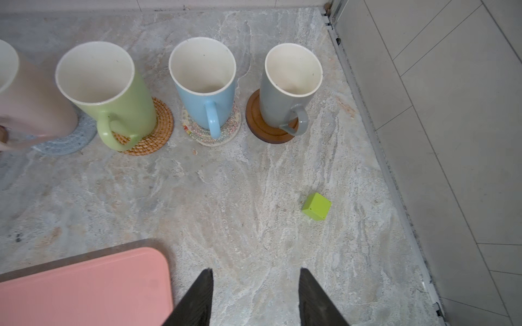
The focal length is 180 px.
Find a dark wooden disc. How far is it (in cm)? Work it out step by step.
Location: (259, 129)
Edge pixels: (248, 100), (279, 143)
Size in pixels = √((279 − 248)² + (143 − 100)²) = 53 px
True size ≈ 9.5 cm
Distance from the camera = focal length × true size ÷ size in pixels = 180 × 9.5 ÷ 53 = 32.3 cm
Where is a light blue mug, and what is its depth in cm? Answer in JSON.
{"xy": [209, 104], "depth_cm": 22.8}
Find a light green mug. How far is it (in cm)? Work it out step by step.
Location: (121, 101)
Edge pixels: (85, 112), (136, 69)
Size in pixels = √((136 − 85)² + (112 − 69)²) = 67 px
True size ≈ 7.5 cm
Distance from the camera = focal length × true size ÷ size in pixels = 180 × 7.5 ÷ 67 = 20.1 cm
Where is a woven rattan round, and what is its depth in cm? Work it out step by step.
Location: (158, 132)
Edge pixels: (140, 155), (167, 106)
Size in pixels = √((167 − 140)² + (155 − 106)²) = 56 px
True size ≈ 9.2 cm
Distance from the camera = focal length × true size ÷ size in pixels = 180 × 9.2 ÷ 56 = 29.6 cm
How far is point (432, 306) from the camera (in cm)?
30.3
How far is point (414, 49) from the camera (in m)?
0.328
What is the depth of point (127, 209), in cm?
28.1
